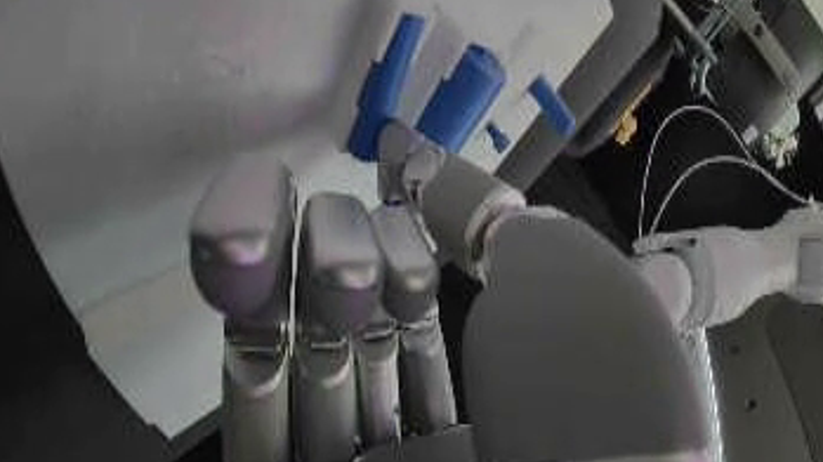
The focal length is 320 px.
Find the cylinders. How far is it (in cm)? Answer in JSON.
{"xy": [458, 95], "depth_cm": 13.1}
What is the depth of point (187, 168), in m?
0.08
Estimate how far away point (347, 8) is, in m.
0.09
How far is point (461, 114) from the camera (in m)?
0.14
